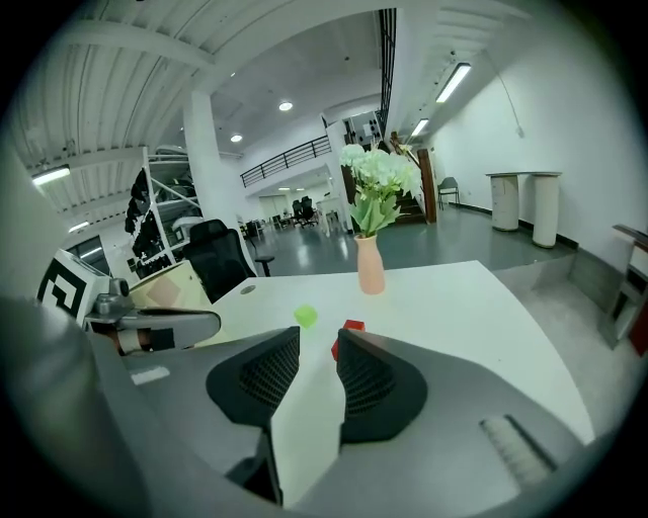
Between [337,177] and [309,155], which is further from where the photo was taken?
[309,155]

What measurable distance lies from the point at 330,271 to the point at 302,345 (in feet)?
4.905

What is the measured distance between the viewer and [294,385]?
167 millimetres

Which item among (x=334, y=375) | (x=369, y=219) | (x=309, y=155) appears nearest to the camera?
(x=334, y=375)

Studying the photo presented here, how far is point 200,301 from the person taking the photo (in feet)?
0.774

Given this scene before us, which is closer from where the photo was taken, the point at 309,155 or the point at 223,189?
the point at 223,189

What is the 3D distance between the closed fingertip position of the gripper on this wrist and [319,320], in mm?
194

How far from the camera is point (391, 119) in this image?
2869 mm

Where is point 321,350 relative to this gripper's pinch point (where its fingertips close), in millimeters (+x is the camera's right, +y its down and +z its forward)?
(6, 99, 110)

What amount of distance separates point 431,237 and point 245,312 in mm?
2211

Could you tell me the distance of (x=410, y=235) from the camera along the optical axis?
2.031 meters

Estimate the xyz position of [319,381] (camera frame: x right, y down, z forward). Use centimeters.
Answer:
(-0.4, 16.9, 16.7)

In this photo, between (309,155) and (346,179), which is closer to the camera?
(346,179)

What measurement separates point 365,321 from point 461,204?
13.750 ft

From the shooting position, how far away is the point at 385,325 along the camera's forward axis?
0.758ft

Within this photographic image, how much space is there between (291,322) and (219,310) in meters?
0.273

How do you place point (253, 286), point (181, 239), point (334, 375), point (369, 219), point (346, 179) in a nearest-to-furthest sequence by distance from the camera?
point (334, 375) < point (369, 219) < point (253, 286) < point (181, 239) < point (346, 179)

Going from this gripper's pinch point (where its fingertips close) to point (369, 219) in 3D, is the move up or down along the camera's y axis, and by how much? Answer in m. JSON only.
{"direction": "up", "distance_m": 0.113}

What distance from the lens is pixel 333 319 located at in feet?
0.914

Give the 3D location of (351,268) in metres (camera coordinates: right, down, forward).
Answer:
(0.322, 0.160, 1.639)

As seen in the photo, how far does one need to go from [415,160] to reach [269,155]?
5952 mm

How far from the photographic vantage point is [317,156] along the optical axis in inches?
221.36

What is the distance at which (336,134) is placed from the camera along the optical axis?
264.1 cm

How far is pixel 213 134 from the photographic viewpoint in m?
1.132

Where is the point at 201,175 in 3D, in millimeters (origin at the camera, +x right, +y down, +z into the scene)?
(-1122, -733, 1121)

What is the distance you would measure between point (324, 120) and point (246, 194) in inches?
184.72

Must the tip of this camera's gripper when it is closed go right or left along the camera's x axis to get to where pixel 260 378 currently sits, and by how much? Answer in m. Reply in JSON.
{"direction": "left", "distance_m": 0.023}
